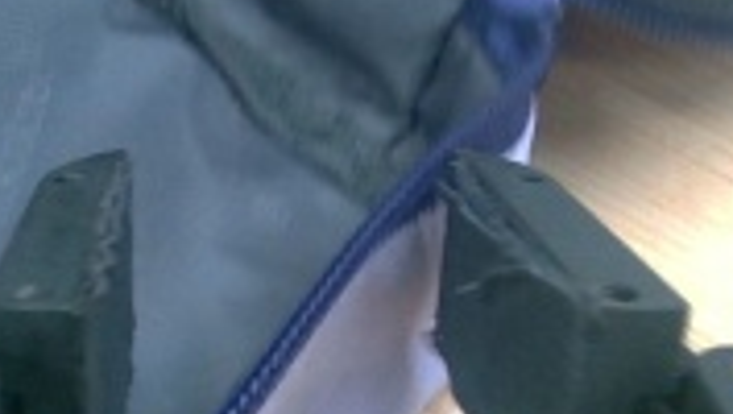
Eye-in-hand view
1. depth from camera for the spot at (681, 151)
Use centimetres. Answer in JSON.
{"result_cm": 17.0}
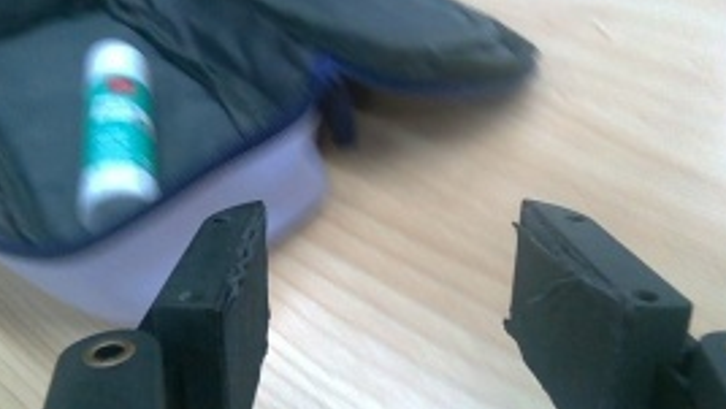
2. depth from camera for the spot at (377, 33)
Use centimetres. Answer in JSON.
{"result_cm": 21.9}
